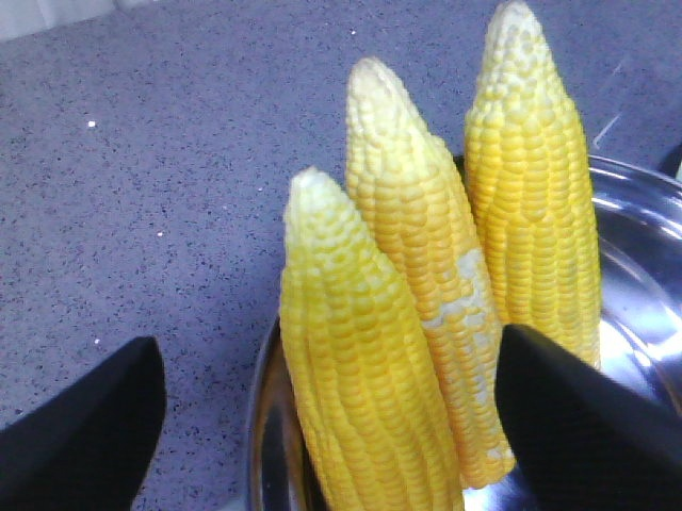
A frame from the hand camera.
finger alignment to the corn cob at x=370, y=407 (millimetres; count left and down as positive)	(-12, 34)
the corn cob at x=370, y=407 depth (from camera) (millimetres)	158
